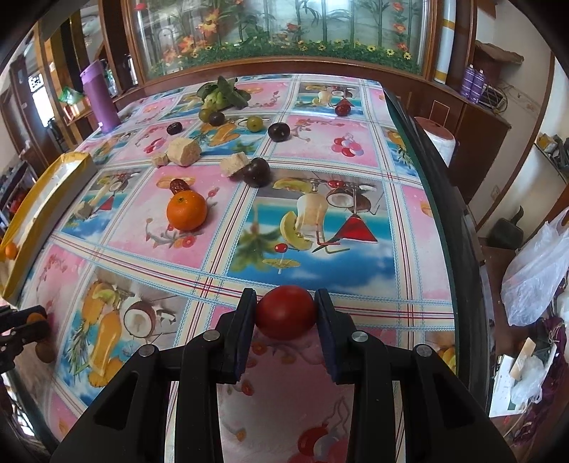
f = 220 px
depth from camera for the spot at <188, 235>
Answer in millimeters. 177 mm
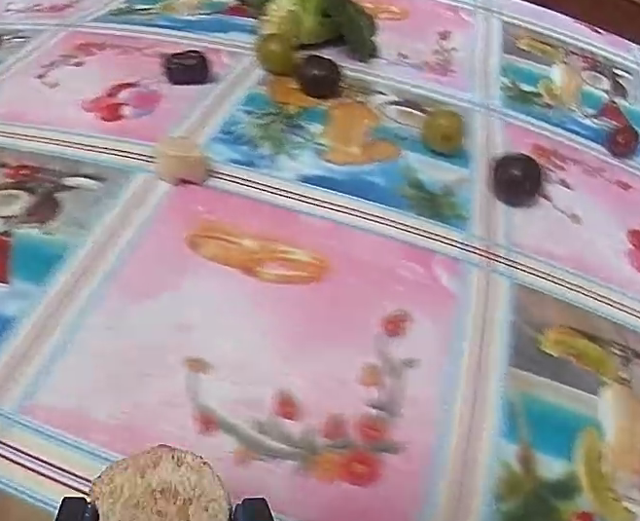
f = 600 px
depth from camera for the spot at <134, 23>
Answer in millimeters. 394 mm
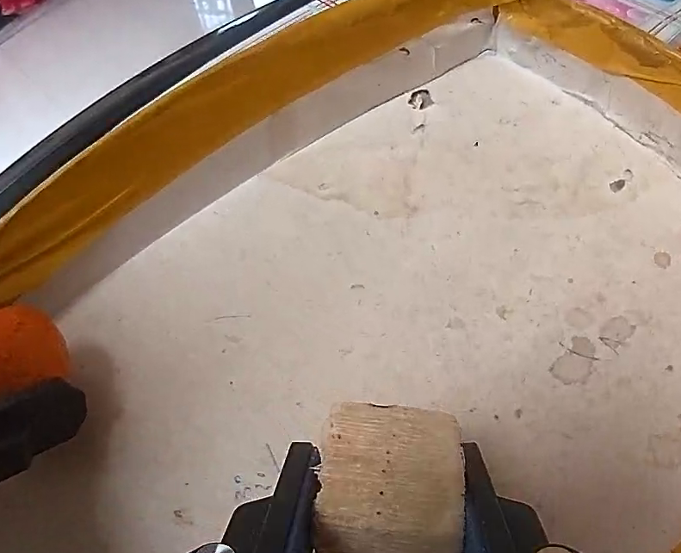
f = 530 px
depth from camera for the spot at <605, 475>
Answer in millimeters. 118 mm
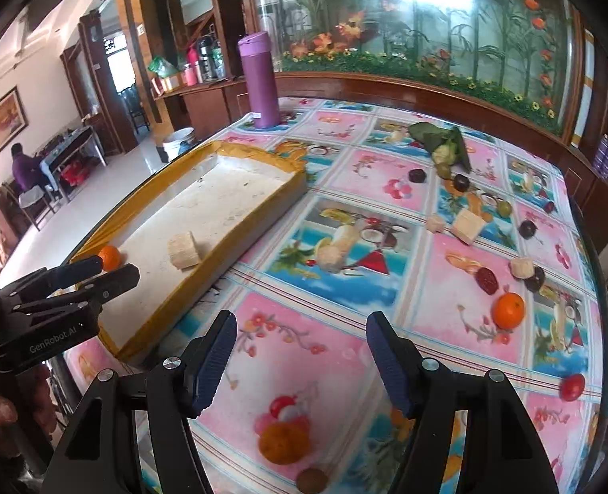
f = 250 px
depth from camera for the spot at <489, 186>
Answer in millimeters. 310 mm
